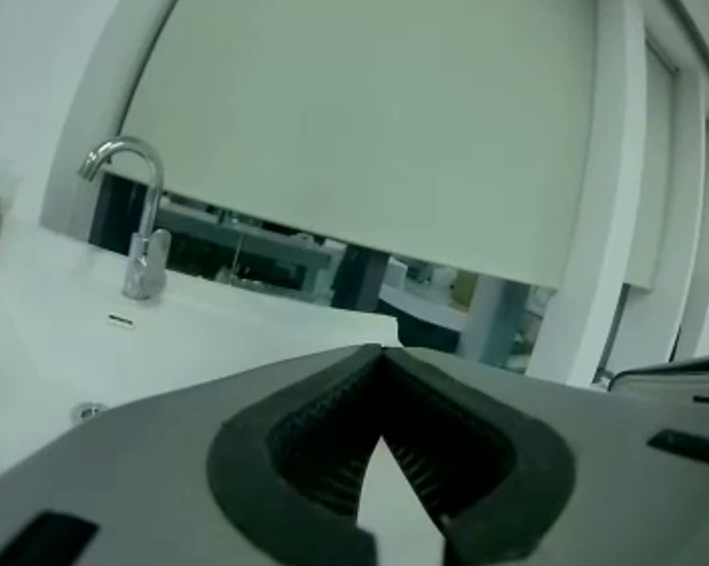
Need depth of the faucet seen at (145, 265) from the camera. Approx. 43.3 centimeters.
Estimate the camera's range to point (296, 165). Approx. 68.7 centimeters.
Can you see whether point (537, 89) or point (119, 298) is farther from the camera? Point (537, 89).
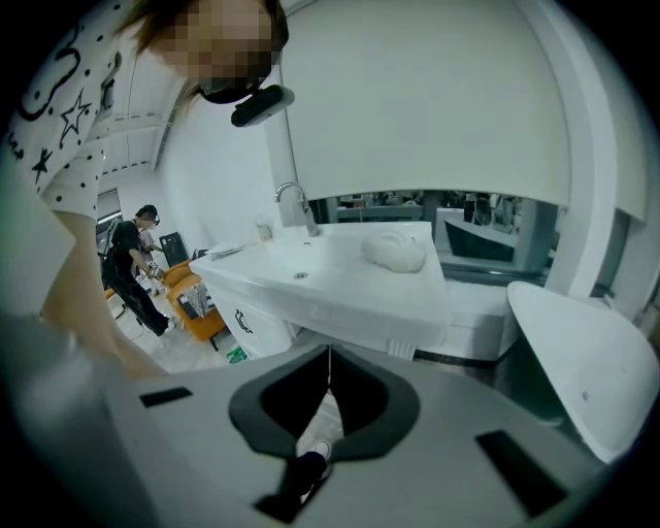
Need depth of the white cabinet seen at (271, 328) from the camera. Approx. 46.3 centimeters.
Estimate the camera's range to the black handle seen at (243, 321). Approx. 57.4 centimeters.
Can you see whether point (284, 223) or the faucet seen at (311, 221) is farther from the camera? Point (284, 223).
